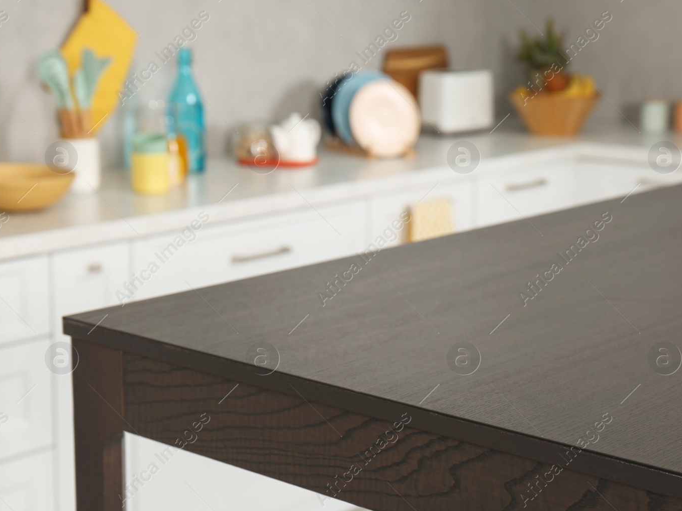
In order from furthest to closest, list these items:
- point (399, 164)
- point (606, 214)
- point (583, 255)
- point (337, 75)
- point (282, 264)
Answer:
point (337, 75) → point (399, 164) → point (282, 264) → point (606, 214) → point (583, 255)

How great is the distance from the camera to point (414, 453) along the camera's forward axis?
0.67 meters

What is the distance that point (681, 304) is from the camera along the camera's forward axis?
3.08ft

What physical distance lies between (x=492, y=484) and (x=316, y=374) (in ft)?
0.54

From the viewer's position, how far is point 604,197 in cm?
298

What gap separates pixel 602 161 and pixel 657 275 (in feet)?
6.67

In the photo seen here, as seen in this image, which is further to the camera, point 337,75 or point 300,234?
point 337,75

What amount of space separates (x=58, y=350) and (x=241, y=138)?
104 cm

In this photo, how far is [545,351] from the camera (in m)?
0.79

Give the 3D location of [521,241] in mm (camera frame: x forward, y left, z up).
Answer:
(1227, -243, 19)

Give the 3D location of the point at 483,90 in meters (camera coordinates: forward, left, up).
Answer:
(3.23, -0.51, 0.59)

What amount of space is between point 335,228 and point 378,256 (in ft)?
3.87

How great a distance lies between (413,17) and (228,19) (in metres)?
0.85

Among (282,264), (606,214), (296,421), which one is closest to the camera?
(296,421)

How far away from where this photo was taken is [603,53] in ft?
12.2

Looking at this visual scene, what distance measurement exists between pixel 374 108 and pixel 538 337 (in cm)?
201

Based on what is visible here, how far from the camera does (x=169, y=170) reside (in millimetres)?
2248

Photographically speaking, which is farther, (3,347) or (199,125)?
(199,125)

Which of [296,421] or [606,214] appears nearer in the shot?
[296,421]

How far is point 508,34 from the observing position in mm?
3755

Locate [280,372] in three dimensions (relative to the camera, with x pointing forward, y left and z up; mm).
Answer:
(723, 48, -93)

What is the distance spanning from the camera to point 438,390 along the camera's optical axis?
70 cm

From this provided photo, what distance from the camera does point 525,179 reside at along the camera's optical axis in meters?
2.86
